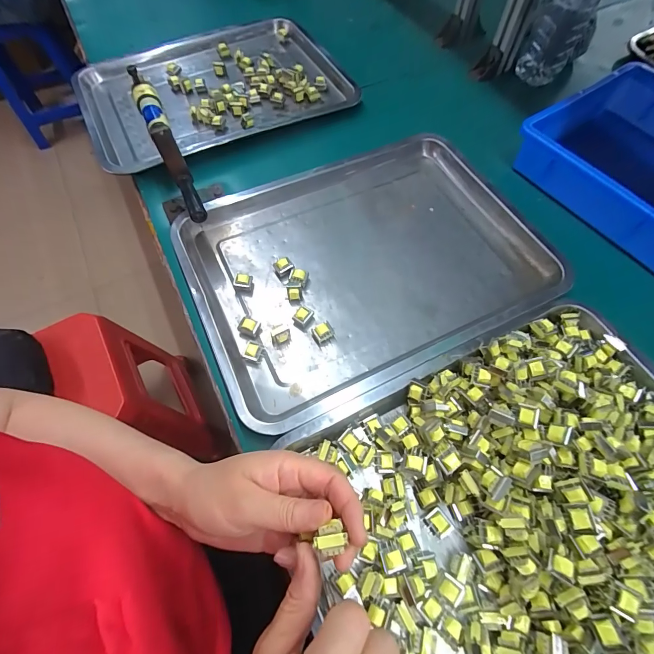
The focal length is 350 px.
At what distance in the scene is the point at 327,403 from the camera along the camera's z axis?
0.326 m

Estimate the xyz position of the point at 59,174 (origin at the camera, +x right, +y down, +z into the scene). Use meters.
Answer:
(-1.107, -0.630, 1.440)

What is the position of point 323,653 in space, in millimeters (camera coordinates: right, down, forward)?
(-2, 155, 166)

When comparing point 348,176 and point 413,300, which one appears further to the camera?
point 348,176

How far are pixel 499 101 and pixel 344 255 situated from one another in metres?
0.396

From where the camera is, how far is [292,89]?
548mm

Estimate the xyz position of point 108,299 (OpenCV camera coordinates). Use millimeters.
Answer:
(-749, -93, 1194)

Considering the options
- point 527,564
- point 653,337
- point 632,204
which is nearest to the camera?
point 527,564

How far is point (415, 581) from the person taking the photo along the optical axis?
0.263 metres

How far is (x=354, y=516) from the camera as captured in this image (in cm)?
21.1

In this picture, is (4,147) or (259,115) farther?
(4,147)

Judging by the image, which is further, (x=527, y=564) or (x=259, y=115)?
(x=259, y=115)

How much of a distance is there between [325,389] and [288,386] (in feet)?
0.123

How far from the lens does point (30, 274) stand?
4.075ft

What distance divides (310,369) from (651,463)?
299 mm

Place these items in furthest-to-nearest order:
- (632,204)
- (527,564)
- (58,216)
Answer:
(58,216), (632,204), (527,564)

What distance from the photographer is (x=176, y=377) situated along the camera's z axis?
101.0 centimetres

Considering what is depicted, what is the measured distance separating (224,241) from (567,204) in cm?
44.0

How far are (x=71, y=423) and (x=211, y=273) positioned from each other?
0.206 metres

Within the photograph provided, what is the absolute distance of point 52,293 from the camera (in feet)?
4.004

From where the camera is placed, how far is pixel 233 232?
0.439 metres

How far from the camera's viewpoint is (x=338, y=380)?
35.5 cm

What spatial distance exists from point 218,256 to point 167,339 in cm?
87.1
